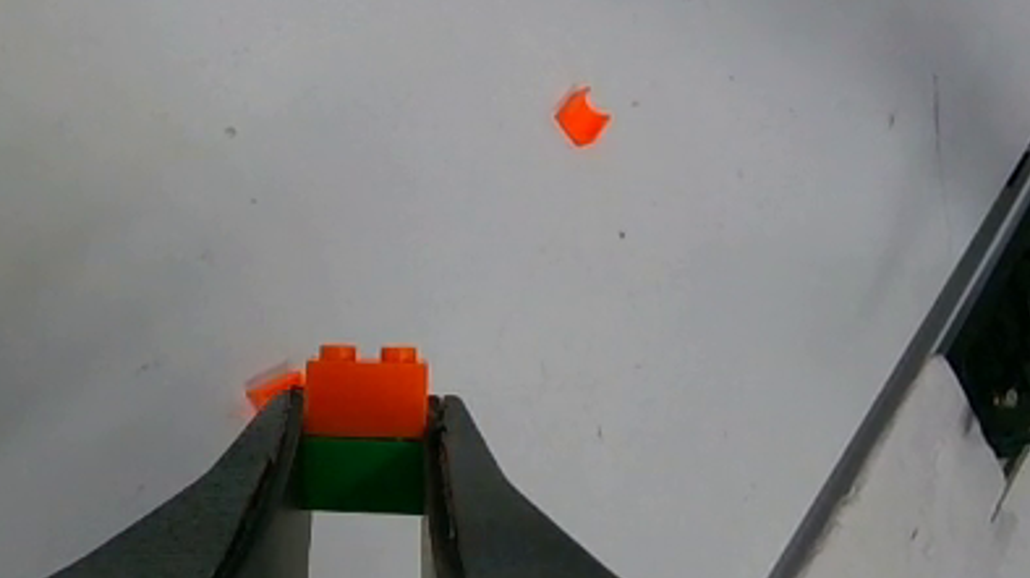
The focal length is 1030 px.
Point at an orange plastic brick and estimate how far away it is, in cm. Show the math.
Position in the image: (351, 396)
Edge pixels: (307, 390), (427, 395)
Apparent size = sqrt((427 - 307)**2 + (395 - 390)**2) = 120 px
True size ~ 1.5 cm
Depth = focal length * true size / apparent size = 1030 * 1.5 / 120 = 12.9 cm
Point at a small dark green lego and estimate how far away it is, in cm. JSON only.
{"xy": [346, 474], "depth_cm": 12.9}
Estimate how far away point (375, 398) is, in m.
0.13
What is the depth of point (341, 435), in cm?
12.9
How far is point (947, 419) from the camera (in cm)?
51.9
